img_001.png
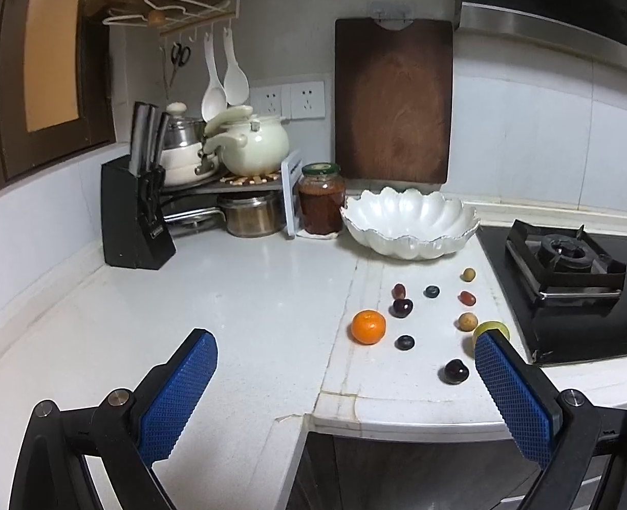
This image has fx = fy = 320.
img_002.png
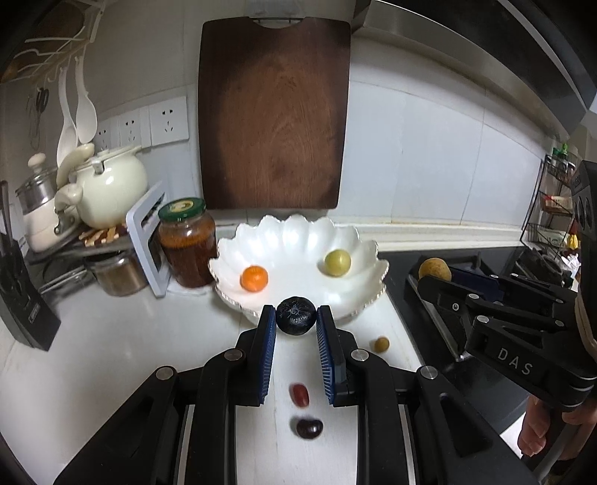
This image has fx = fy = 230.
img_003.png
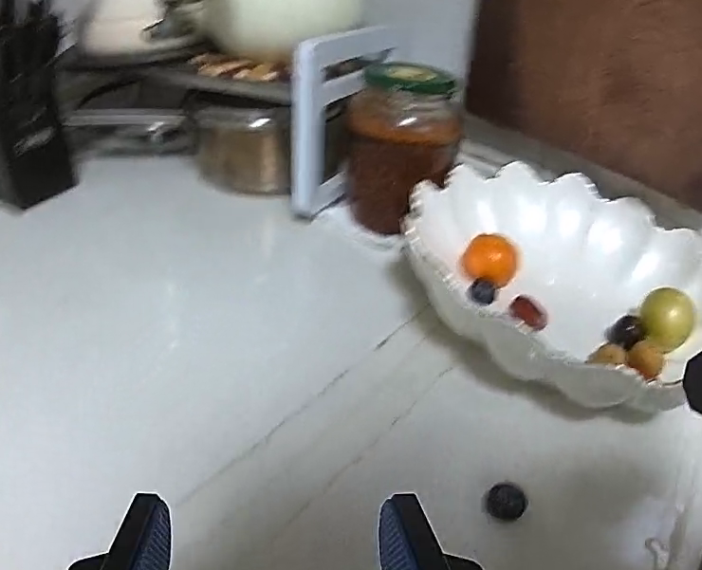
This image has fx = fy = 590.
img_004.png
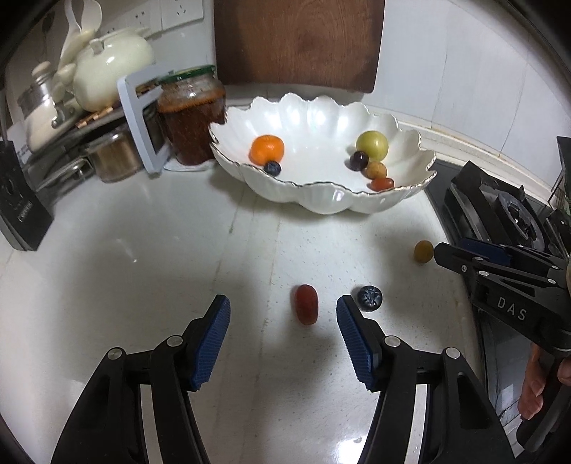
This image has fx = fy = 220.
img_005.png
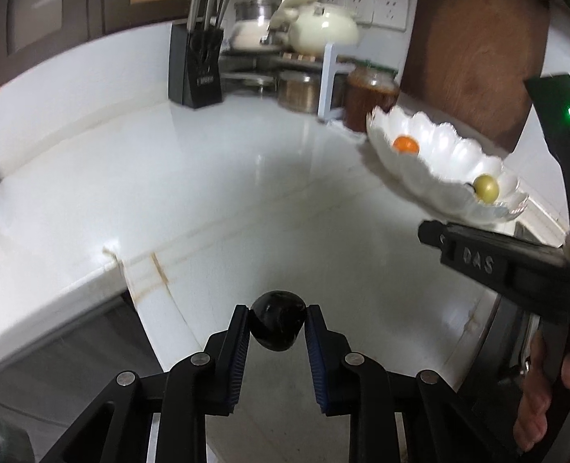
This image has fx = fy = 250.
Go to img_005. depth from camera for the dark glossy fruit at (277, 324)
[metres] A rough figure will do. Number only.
0.11
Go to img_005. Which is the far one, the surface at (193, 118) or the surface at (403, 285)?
surface at (193, 118)
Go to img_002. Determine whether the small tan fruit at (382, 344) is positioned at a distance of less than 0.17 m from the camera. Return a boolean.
False
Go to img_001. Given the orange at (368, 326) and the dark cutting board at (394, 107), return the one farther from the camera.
dark cutting board
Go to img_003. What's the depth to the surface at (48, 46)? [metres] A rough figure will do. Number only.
0.48
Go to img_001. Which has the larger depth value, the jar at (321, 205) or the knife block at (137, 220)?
jar
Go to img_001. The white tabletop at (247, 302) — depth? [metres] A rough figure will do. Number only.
0.49
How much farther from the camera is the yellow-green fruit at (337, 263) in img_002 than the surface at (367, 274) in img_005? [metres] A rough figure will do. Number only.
0.18
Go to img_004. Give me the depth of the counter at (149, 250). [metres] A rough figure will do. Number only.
0.21
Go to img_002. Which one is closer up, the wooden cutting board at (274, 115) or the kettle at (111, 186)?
kettle
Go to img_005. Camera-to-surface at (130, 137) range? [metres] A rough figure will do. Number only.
0.41
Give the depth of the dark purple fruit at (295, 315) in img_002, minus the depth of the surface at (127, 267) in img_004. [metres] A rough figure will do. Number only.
-0.08
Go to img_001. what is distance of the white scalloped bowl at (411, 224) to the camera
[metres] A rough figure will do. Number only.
0.69
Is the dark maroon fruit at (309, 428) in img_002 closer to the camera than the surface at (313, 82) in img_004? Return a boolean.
True
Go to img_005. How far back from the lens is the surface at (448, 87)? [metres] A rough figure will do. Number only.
0.34
